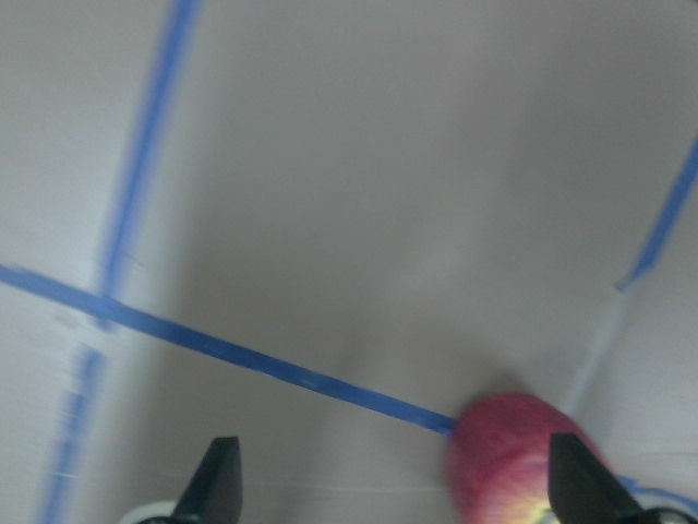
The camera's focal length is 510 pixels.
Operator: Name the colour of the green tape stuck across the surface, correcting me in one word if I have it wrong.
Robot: Blue
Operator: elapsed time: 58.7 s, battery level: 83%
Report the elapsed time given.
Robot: 58.7 s
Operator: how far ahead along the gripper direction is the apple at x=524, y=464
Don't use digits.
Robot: Six centimetres.
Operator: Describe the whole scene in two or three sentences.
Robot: Strips of blue tape cross a pale, greyish surface, some of them meeting on the left side. A rounded red object with a yellowish patch, which looks like an apple, sits at the lower right, partly hidden by a dark gripper finger. Another dark finger is at the lower left, next to part of a white curved object at the bottom edge, and the image is rather blurry.
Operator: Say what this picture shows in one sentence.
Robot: A blurry close view of a pale surface marked with strips of blue tape, with a red, apple-like object near the dark gripper tips at the bottom.
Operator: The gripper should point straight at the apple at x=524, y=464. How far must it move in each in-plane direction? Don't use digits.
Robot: Right: six centimetres / down: four centimetres.
